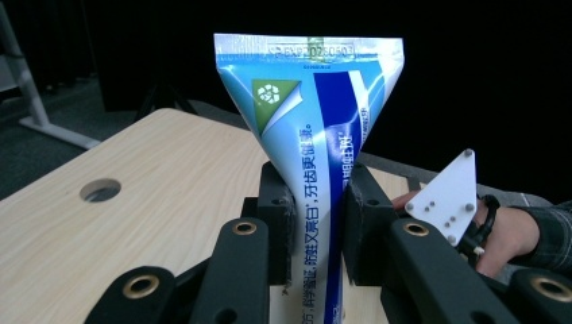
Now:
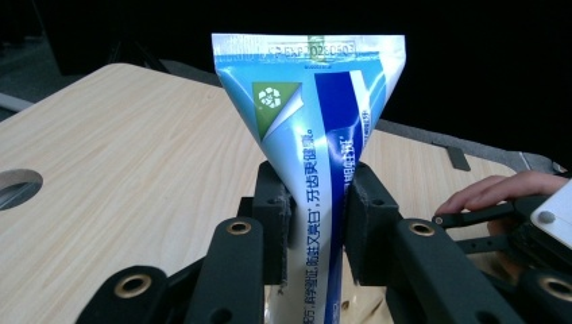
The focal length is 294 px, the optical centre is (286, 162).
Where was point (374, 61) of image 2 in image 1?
moved
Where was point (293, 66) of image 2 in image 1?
moved
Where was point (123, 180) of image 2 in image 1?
[170, 188]
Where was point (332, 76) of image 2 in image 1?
moved
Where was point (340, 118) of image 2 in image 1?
moved
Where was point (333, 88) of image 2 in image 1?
moved
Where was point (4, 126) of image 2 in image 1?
[94, 151]
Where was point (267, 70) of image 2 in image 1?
moved
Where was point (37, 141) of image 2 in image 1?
[115, 161]
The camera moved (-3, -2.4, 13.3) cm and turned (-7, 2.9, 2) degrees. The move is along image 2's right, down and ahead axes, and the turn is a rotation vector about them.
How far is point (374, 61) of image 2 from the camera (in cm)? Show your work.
Match in image 1: it moved, so can't triangulate
Estimated depth ≈ 9.1 cm
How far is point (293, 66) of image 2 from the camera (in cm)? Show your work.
Match in image 1: it moved, so can't triangulate
Estimated depth ≈ 8.5 cm
